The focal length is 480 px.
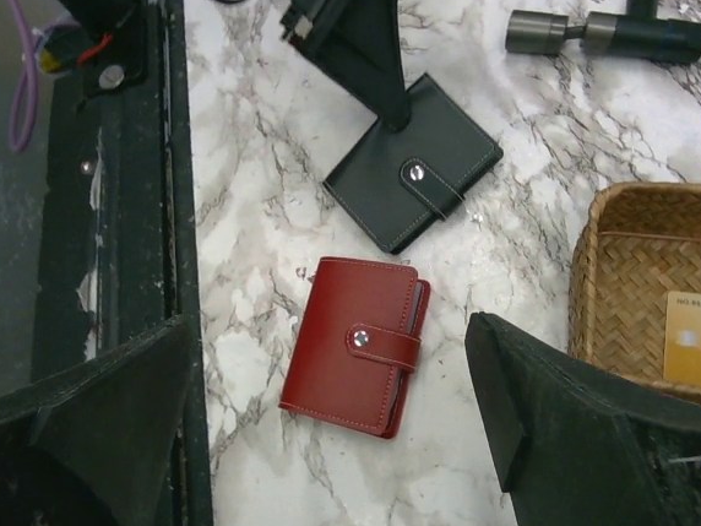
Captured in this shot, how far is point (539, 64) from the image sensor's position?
358mm

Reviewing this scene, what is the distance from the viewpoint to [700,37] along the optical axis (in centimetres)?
31.0

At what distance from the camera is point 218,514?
30.8 cm

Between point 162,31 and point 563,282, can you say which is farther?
point 162,31

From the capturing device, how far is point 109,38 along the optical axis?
1.628 ft

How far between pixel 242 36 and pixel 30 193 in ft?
0.835

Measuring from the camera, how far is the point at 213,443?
0.326 meters

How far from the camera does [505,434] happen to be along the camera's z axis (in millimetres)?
120

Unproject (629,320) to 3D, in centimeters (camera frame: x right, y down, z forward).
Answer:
(16.4, 3.4, 27.9)

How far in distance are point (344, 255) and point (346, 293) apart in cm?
4.3

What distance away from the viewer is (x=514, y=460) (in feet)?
0.373

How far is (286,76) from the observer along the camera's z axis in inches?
16.71

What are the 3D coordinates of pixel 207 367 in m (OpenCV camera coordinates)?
(-0.103, 0.075, 0.347)

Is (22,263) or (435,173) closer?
(435,173)

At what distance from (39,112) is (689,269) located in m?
0.592

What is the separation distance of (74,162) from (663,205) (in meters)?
0.483

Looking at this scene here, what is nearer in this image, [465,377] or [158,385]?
[158,385]

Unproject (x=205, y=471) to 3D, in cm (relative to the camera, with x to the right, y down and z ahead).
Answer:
(-9.8, 14.0, 32.0)

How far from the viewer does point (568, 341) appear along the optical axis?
285 millimetres

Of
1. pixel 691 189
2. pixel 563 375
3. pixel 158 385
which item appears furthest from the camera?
pixel 691 189

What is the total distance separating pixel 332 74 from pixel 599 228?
0.190 m

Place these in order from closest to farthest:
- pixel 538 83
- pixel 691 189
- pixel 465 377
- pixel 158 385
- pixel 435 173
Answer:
pixel 158 385 < pixel 691 189 < pixel 465 377 < pixel 435 173 < pixel 538 83
